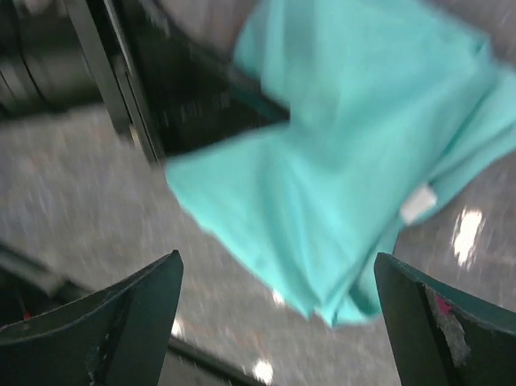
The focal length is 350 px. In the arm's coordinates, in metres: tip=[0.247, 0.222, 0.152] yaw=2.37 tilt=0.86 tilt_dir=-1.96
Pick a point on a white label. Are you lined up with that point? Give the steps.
White label: at (422, 199)
Going straight down, the gripper lands at: (339, 229)
Gap right in the picture ≈ 0.055 m
Gap up in the picture ≈ 0.021 m
Picture right, in the arm's axes = (cos(yaw), sin(yaw)) = (cos(2.37), sin(2.37)) = (-0.717, 0.697)
Picture up, in the arm's axes = (-sin(yaw), cos(yaw)) = (-0.697, -0.717)
Move = gap right · picture right + gap up · picture up = 0.055 · (-0.717, 0.697) + 0.021 · (-0.697, -0.717) = (-0.054, 0.023) m
New position = tip + move = (0.247, 0.222) + (-0.054, 0.023) = (0.193, 0.245) m
Distance to move = √((-0.054)² + 0.023²) = 0.059 m
Lined up (within 0.02 m)? 0.059 ≥ 0.02, so no
